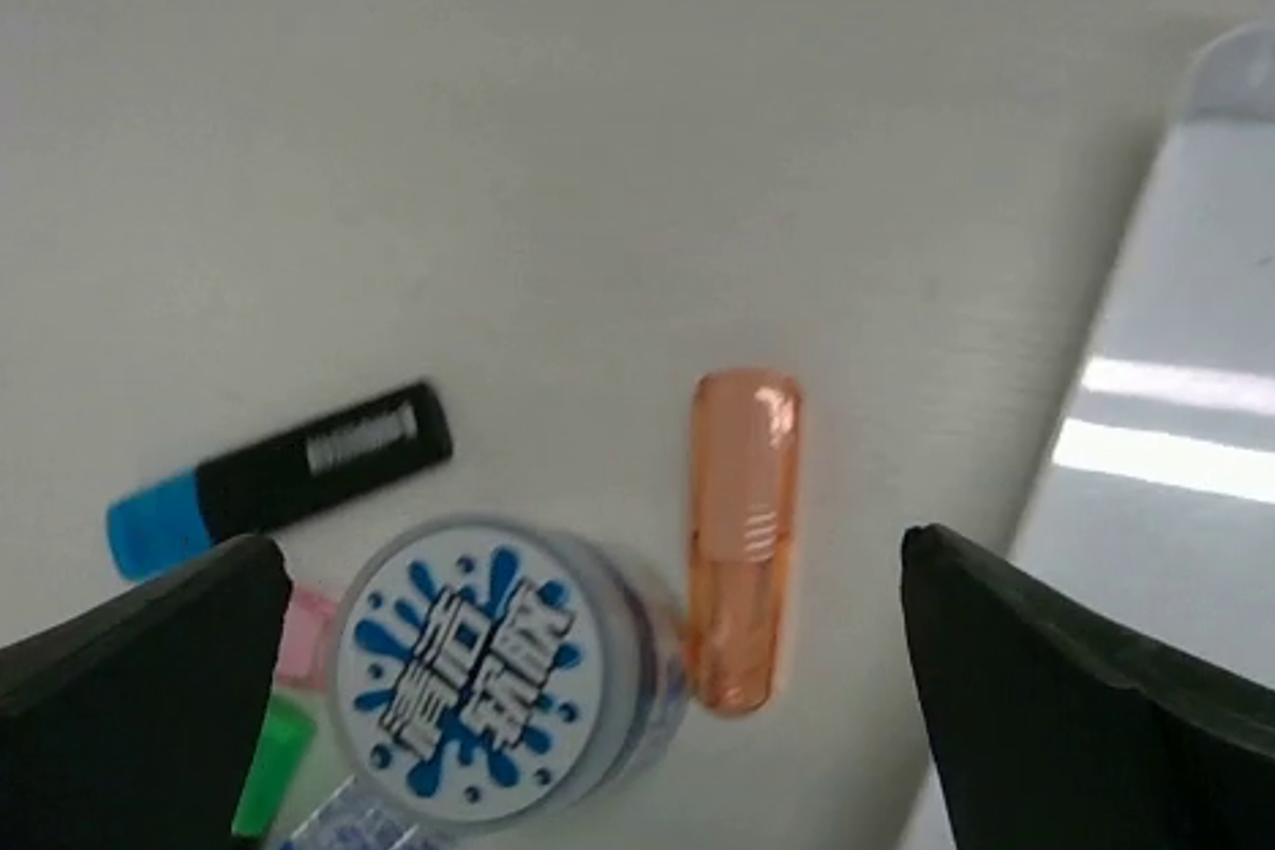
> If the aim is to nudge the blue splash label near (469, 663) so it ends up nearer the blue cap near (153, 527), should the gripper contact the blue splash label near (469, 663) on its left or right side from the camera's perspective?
Right
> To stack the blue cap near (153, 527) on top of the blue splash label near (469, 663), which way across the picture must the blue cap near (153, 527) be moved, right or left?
Right
